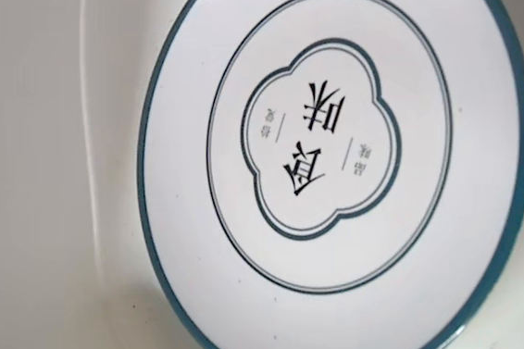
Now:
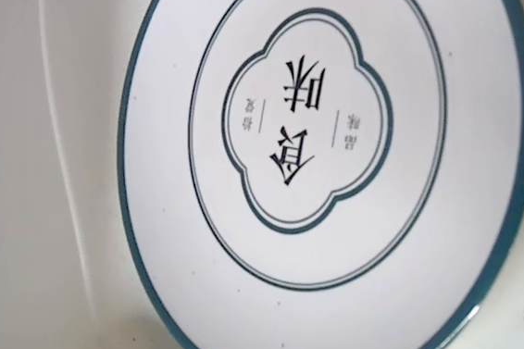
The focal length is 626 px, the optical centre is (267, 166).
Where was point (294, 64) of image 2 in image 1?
[316, 86]
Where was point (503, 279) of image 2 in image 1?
[480, 313]
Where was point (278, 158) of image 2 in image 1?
[290, 169]
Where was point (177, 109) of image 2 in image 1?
[200, 105]
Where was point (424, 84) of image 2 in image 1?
[433, 130]
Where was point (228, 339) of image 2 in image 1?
[226, 323]
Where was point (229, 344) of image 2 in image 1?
[226, 329]
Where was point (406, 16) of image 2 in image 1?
[425, 64]
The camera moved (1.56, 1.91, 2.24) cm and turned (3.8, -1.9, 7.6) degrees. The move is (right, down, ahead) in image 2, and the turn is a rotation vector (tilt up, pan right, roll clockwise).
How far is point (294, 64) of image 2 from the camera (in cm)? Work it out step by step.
In image 1: (316, 86)
Lens distortion: small, but non-square pixels can throw off triangulation
Estimated depth ≈ 23.4 cm
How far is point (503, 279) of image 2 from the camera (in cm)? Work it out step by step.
In image 1: (480, 313)
Lens distortion: small, but non-square pixels can throw off triangulation
Estimated depth ≈ 18.9 cm
